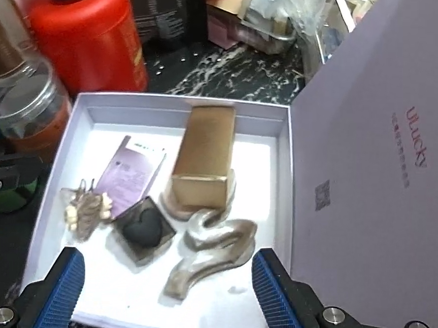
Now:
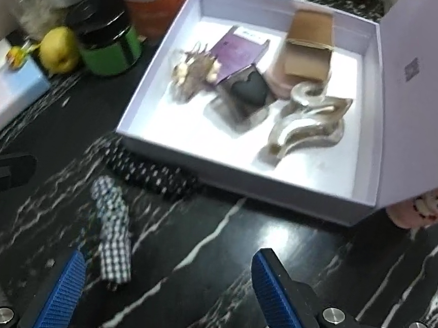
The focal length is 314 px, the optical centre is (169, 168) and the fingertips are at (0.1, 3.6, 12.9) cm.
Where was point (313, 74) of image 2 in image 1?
[210, 201]
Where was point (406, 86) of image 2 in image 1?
[317, 215]
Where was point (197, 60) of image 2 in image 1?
[85, 201]
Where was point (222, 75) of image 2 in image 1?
[114, 212]
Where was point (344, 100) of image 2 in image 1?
[249, 222]
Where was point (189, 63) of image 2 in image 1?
[78, 205]
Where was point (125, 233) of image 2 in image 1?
out of view
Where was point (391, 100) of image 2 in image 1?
[298, 227]
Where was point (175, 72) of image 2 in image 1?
[66, 217]
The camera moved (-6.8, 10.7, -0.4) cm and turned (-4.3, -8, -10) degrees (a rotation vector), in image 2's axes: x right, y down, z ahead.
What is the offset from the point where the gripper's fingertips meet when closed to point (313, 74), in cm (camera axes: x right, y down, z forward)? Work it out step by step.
In image 1: (210, 201)
Lens distortion: too large to triangulate
Estimated depth ≈ 26.3 cm
Right of the camera ≈ 13.6 cm
Down from the camera ≈ -8.8 cm
From the fingertips = (right, down, depth) - fingertips = (13.6, -8.8, 26.3) - (0.1, 3.6, 12.9) = (13.5, -12.4, 13.4) cm
Between the fingers? no
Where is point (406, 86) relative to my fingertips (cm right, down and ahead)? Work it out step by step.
In image 1: (317, 215)
Lens distortion: too large to triangulate
Estimated depth ≈ 19.6 cm
Right of the camera ≈ 19.5 cm
Down from the camera ≈ -6.7 cm
From the fingertips = (right, down, depth) - fingertips = (19.5, -6.7, 19.6) - (0.1, 3.6, 12.9) = (19.4, -10.3, 6.7) cm
Between the fingers? no
